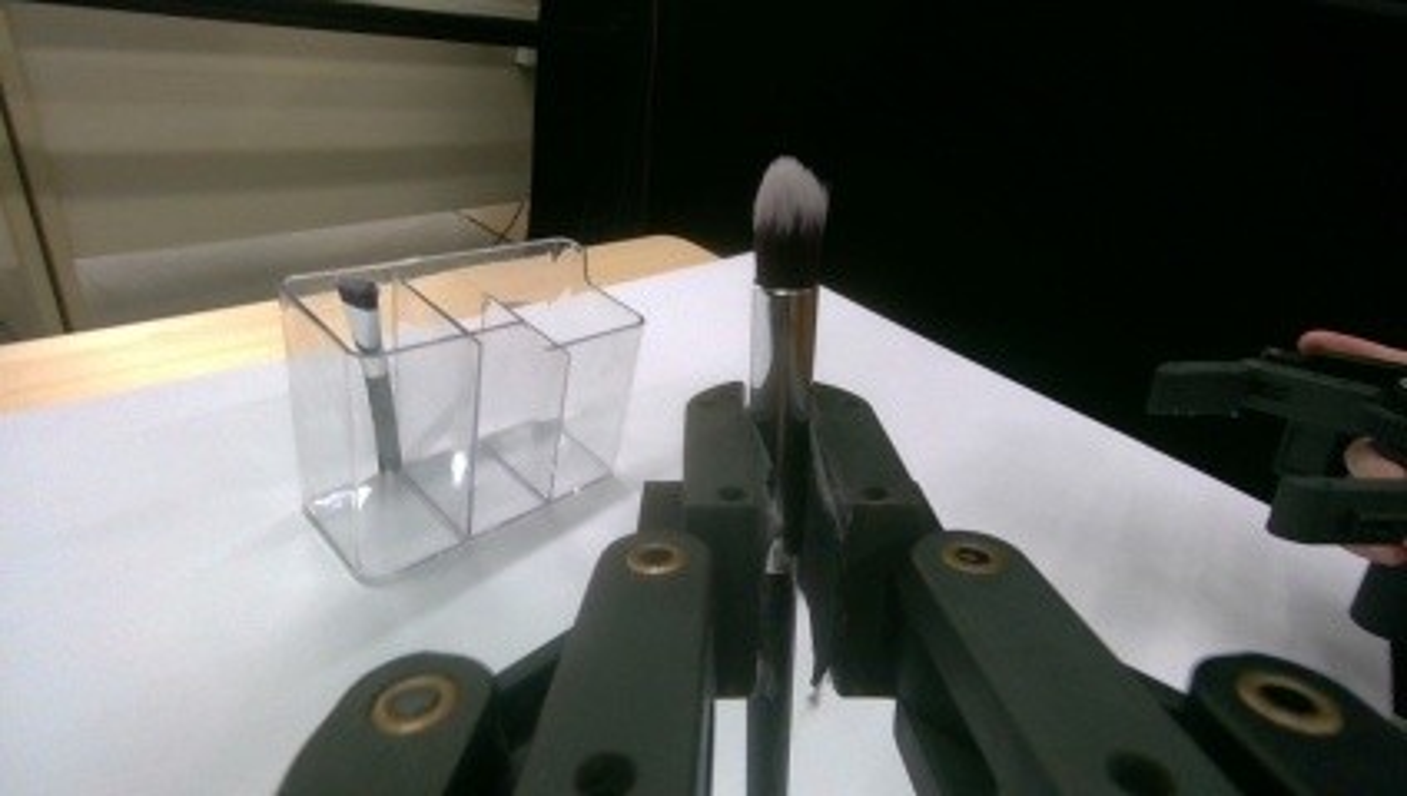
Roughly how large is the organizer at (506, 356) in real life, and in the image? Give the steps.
Physical size ≈ 13.0 cm
Edges: (296, 434), (628, 387)
Size in the image = √((628 − 296)² + (434 − 387)²) = 335 px
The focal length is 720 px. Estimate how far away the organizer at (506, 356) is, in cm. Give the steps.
Distance from the camera = focal length × physical size / size in the image = 720 × 13.0 / 335 = 27.9 cm
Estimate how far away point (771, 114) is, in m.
1.22
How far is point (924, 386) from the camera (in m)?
0.51
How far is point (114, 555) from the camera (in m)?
0.25
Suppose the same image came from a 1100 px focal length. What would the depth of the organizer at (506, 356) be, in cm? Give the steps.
Distance from the camera = focal length × physical size / size in the image = 1100 × 13.0 / 335 = 42.7 cm
